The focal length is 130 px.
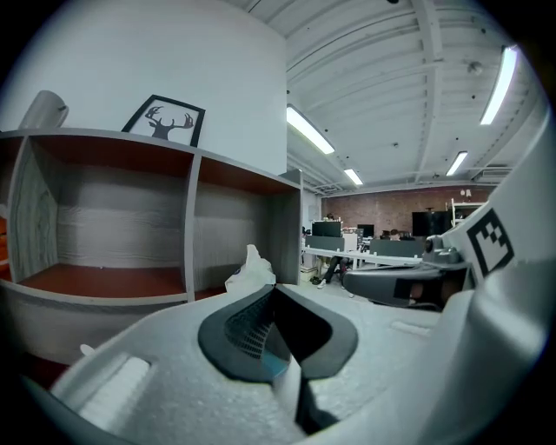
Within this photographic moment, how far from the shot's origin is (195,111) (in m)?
0.247

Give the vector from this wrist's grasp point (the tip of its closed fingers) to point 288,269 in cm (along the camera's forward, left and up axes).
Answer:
(23.7, -2.6, -8.1)

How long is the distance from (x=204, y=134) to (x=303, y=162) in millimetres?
3158

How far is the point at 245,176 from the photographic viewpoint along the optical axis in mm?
261

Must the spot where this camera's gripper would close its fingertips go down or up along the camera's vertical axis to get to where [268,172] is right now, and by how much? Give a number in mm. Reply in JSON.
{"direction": "up", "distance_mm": 153}

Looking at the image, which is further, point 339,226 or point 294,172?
point 339,226

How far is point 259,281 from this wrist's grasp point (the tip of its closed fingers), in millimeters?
168

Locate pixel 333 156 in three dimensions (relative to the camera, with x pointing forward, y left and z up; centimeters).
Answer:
(275.2, -132.5, 149.4)

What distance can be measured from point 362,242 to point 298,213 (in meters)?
2.293

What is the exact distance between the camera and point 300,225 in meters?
0.332

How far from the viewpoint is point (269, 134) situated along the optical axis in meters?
0.439

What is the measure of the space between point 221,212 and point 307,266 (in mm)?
2874

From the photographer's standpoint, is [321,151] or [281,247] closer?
[281,247]

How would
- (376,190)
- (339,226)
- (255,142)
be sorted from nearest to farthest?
(255,142) < (339,226) < (376,190)

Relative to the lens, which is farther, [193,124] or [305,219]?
[305,219]

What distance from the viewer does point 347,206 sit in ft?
15.088

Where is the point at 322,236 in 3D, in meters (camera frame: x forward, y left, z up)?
(2.372, -0.868, -0.301)

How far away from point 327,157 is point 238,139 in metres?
2.827

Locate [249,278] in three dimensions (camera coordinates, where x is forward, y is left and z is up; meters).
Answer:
(0.251, 0.054, -0.117)

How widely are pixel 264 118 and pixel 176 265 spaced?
0.548 m

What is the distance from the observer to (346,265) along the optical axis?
8.491 feet

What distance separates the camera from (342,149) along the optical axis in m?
2.488

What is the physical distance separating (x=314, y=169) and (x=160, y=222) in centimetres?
373.8

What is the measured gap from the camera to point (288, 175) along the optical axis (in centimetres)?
36.6

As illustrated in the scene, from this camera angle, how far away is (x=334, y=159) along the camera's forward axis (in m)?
2.806

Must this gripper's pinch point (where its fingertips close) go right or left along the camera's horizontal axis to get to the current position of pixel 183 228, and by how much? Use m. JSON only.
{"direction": "left", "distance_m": 0.140}

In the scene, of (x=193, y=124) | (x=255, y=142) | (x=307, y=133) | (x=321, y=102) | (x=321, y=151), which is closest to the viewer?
(x=193, y=124)
